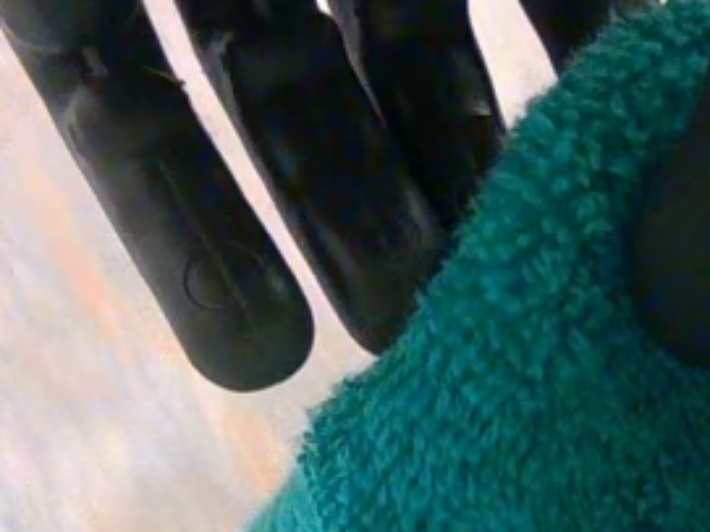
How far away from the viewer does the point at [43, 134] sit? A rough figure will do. Its depth is about 0.68 m.
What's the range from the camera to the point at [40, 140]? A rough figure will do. That's 0.68 m.
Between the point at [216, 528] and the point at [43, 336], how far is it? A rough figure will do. ~0.15 m
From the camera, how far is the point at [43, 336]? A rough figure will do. Looks like 0.64 m.
